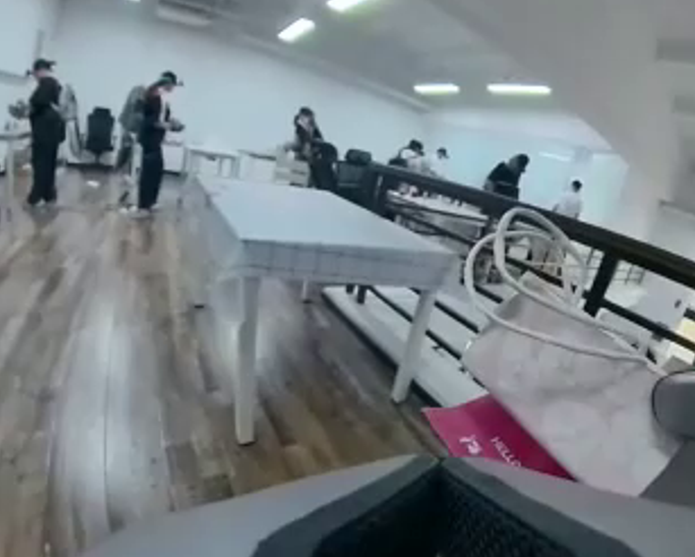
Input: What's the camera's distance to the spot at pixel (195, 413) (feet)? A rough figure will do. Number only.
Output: 4
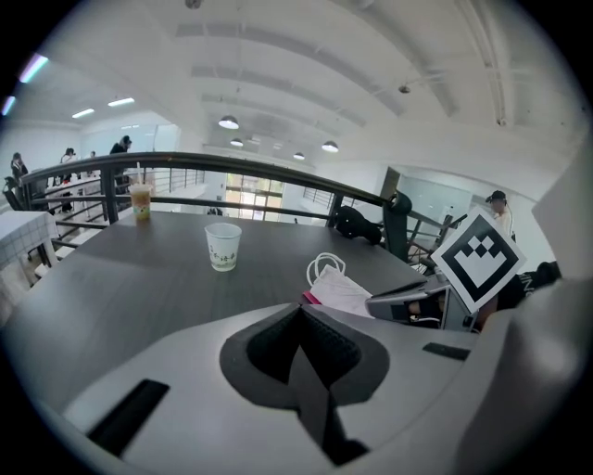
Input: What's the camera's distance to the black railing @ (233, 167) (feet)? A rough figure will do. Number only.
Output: 2
